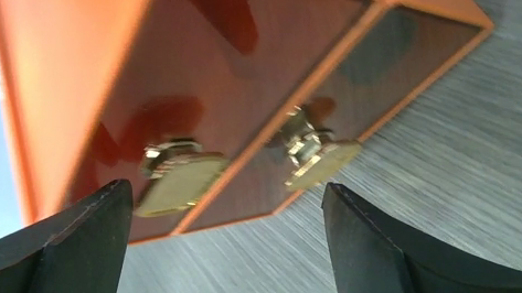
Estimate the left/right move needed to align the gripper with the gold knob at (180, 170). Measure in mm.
left 14 millimeters
